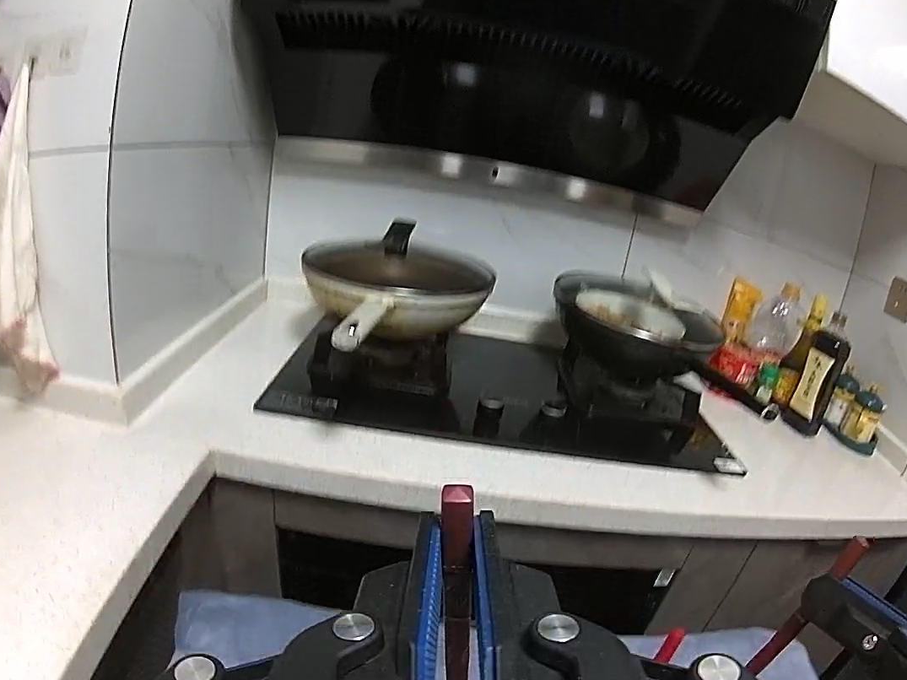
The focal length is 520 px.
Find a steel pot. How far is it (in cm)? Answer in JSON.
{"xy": [391, 286], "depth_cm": 73.6}
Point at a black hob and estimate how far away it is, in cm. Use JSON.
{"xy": [434, 401], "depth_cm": 78.8}
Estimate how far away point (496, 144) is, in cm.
88.5
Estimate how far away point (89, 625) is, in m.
0.32
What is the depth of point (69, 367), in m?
0.55
